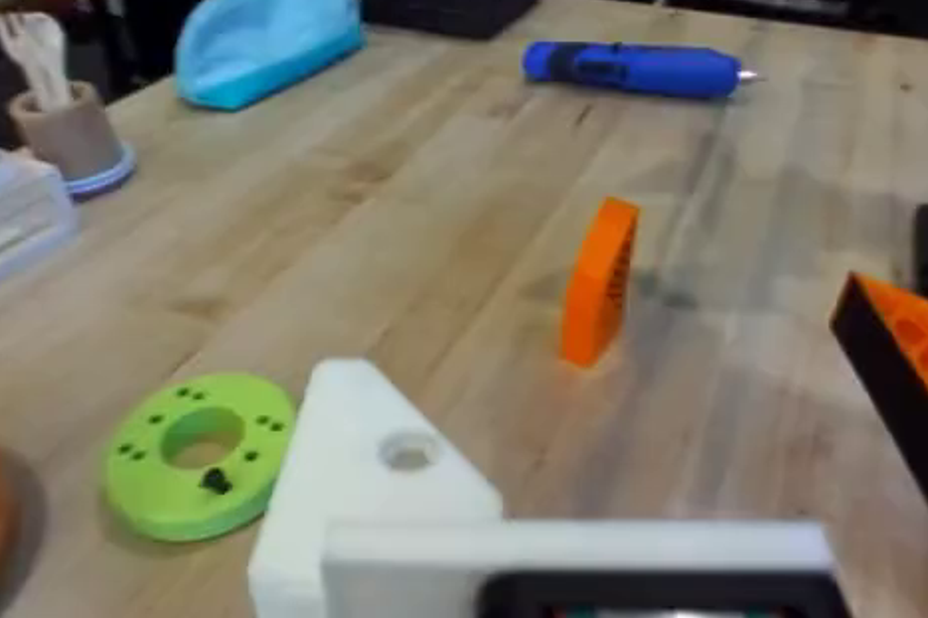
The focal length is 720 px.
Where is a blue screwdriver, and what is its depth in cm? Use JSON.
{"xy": [686, 72], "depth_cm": 66.6}
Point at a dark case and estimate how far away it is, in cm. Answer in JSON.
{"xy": [460, 2], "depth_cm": 79.2}
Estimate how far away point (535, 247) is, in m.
0.499
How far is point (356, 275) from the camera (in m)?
0.475
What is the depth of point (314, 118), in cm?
65.9
